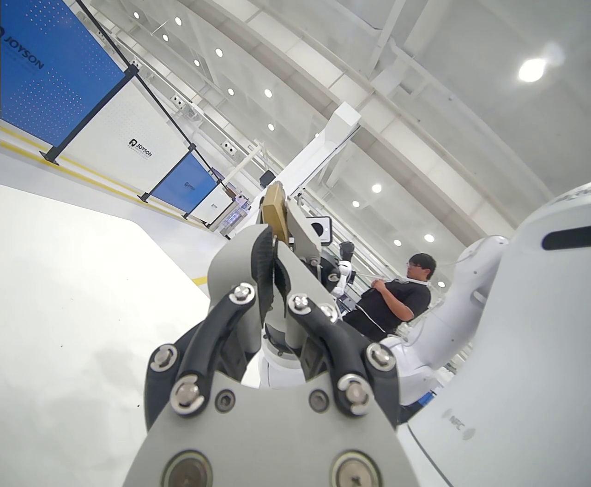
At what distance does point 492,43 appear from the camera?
3.392 meters

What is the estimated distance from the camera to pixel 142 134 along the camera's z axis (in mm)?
2607

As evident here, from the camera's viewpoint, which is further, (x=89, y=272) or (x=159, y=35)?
(x=159, y=35)

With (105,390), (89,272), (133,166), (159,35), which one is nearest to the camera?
(105,390)

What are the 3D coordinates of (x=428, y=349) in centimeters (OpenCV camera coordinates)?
(31.5, 21.9, 45.0)

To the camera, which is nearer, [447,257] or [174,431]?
[174,431]

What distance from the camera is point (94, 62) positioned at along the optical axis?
1.605 meters

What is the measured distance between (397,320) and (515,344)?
154.4 cm

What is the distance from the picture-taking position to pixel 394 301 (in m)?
1.580

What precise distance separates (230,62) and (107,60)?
6.098 m

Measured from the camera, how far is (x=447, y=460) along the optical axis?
232mm

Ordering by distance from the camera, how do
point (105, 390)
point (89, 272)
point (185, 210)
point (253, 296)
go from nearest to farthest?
point (253, 296)
point (105, 390)
point (89, 272)
point (185, 210)

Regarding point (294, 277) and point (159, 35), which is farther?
point (159, 35)

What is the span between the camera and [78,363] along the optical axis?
0.240m

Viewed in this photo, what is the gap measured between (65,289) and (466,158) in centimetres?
741.6

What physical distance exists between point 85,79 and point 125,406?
2.516 m

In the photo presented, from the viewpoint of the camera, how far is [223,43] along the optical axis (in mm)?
6011

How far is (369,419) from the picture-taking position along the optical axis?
2.53 inches

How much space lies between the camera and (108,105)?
6.510 feet

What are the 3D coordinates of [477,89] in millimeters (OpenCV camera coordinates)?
(4099, -3251, 4180)

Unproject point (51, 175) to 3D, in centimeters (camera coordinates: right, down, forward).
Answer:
(-195.6, -60.9, 175.8)

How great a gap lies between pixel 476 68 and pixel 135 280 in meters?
6.486

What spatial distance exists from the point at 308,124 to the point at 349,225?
3.438 meters
